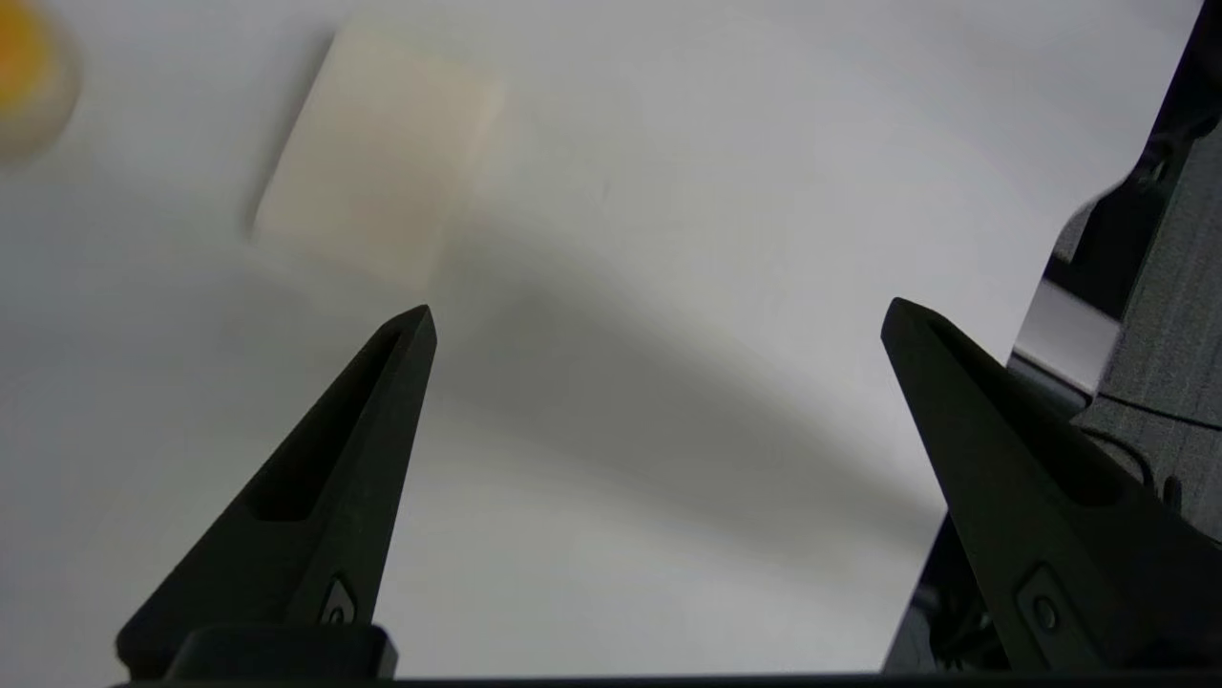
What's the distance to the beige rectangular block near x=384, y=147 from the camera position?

About 8 inches from the camera.

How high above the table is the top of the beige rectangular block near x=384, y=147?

It reaches 1 inch.

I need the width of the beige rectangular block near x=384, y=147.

Maybe 2 inches.

